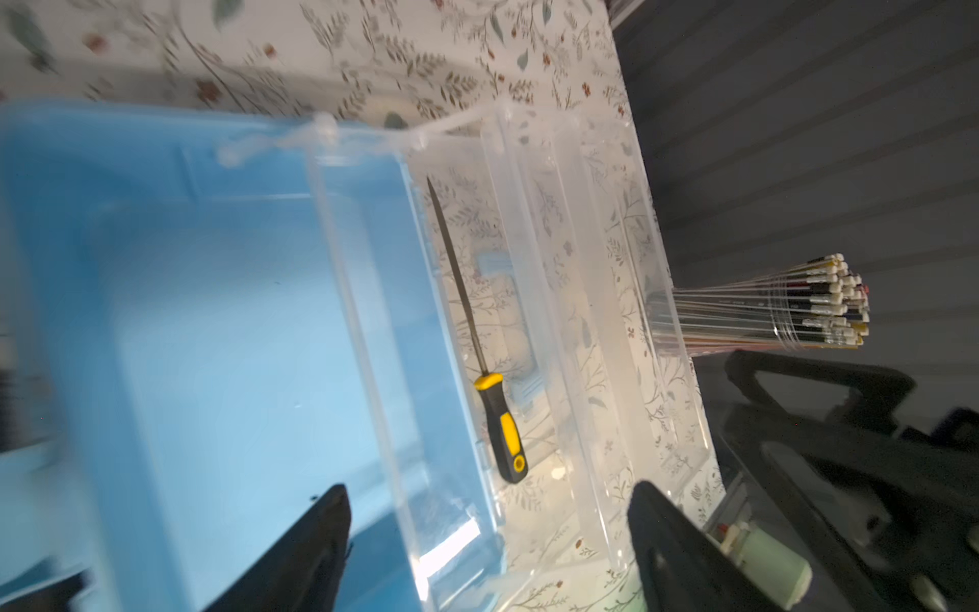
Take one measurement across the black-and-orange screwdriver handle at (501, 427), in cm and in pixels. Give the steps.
Actual size ≈ 6.0 cm
Opposite edges: (486, 375), (518, 482)
Size in pixels = sqrt((518 - 486)^2 + (482 - 375)^2) = 112 px
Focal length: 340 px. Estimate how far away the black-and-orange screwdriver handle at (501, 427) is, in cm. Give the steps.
Distance = focal length * actual size / size in pixels = 340 * 6.0 / 112 = 18.2 cm
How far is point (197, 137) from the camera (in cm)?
15.7
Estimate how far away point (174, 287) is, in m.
0.188
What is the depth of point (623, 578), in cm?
36.4
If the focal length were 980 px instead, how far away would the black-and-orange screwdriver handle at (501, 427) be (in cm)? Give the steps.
Distance = focal length * actual size / size in pixels = 980 * 6.0 / 112 = 52.5 cm
